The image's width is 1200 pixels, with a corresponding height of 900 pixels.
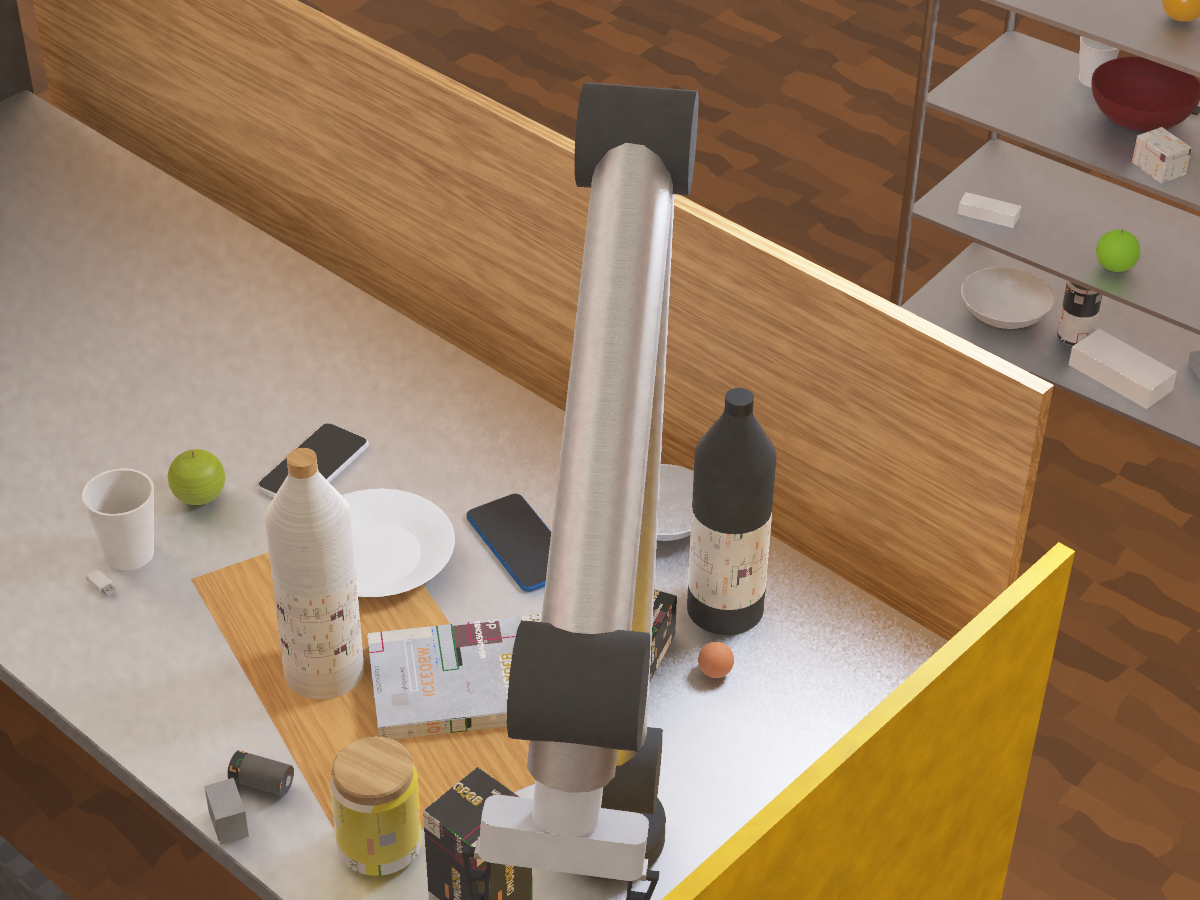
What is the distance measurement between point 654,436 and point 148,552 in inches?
32.89

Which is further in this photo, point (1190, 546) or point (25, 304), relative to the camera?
point (1190, 546)

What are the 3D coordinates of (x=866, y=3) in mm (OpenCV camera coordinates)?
(622, -1042, 5005)

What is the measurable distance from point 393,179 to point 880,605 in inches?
34.50

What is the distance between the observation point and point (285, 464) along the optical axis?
2.621 metres

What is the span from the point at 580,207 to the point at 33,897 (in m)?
1.088

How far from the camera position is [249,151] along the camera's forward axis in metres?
3.033

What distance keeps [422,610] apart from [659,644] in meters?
0.282

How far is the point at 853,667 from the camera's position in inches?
93.84

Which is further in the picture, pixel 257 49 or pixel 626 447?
pixel 257 49

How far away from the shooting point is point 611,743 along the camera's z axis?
1.518 meters

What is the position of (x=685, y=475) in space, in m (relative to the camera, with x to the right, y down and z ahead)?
(0.103, 0.031, 2.581)

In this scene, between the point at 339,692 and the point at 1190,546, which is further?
the point at 1190,546

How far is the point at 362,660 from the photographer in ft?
7.729

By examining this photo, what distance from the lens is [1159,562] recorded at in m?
3.575

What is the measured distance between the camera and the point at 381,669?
234.3cm

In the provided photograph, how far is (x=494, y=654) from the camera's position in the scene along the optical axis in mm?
2362

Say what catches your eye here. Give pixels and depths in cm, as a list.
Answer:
- phone (515, 538): 252.5 cm
- USB stick (101, 582): 246.1 cm
